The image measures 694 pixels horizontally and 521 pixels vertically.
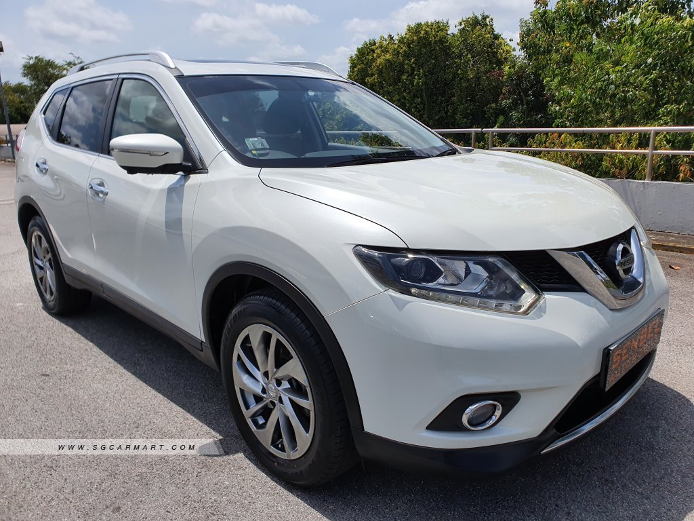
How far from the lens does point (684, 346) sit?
3633 millimetres

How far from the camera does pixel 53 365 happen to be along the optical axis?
3.67 m

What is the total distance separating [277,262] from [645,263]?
1.53m

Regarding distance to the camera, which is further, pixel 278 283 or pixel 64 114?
pixel 64 114

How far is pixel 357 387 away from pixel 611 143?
801 centimetres

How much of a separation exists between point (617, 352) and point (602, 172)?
618cm

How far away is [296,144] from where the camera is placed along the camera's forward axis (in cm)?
286

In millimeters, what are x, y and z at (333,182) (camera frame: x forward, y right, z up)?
(2303, -54, 306)

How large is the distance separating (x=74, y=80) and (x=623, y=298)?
377 cm

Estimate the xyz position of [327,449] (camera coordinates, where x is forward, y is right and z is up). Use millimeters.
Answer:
(2135, -72, -684)

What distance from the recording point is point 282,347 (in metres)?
2.27

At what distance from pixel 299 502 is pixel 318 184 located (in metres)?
1.25

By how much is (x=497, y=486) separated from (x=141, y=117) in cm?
254

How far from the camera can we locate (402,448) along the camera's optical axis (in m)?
1.97

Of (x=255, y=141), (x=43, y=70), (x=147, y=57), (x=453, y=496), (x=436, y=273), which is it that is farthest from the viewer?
(x=43, y=70)

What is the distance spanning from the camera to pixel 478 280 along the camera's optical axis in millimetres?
1906

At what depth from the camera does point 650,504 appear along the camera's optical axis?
7.33 feet

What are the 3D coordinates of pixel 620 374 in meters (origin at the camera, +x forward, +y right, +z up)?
(2.11, 0.98, -0.41)

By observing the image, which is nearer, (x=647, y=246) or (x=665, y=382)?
(x=647, y=246)

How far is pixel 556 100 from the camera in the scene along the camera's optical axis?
48.6 feet

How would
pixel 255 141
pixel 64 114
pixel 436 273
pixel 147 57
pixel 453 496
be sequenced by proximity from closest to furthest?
1. pixel 436 273
2. pixel 453 496
3. pixel 255 141
4. pixel 147 57
5. pixel 64 114

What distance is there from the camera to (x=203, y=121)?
273cm

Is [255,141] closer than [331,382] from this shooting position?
No
